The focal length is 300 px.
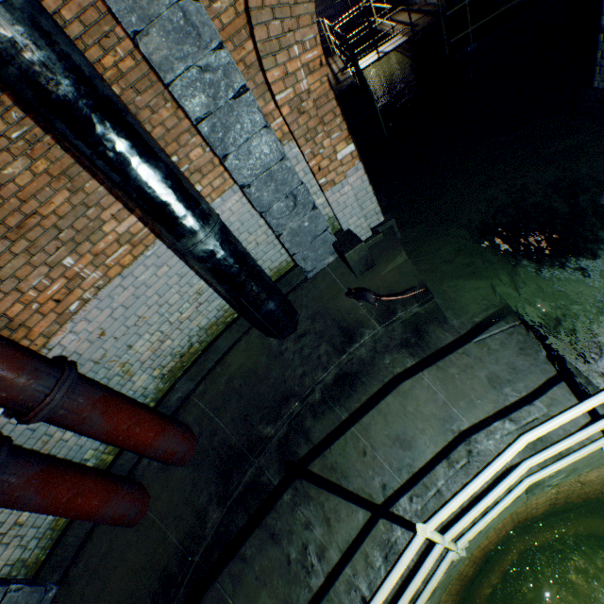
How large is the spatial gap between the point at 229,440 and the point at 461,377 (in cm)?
285

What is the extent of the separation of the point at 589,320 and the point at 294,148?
3.72 metres

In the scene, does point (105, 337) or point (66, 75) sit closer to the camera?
point (66, 75)

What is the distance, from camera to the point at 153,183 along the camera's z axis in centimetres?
277

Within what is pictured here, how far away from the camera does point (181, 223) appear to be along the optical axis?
3023 millimetres

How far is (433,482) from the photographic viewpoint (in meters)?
2.67

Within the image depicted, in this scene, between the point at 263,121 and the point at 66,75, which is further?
the point at 263,121

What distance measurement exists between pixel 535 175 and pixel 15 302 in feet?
22.4

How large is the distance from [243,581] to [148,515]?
151 cm

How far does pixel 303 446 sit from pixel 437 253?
3.18 meters

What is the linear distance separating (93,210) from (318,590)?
13.7 feet

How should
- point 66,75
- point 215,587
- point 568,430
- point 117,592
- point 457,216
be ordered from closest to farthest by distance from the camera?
point 66,75 → point 568,430 → point 215,587 → point 117,592 → point 457,216

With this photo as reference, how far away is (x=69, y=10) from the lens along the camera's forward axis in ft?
8.24

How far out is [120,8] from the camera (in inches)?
97.9

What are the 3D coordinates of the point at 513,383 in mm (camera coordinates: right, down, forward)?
(1985, 765, 2830)

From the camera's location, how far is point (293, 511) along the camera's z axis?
10.2ft

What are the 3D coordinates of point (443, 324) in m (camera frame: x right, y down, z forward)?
(1.66, 0.26, 3.56)

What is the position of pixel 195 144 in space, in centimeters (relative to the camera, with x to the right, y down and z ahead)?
(-117, -173, 333)

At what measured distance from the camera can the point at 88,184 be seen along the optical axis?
120 inches

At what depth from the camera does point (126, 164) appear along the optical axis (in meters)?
2.62

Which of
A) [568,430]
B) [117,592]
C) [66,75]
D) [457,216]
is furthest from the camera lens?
[457,216]

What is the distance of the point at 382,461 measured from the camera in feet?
9.75

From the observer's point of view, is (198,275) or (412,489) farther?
(198,275)
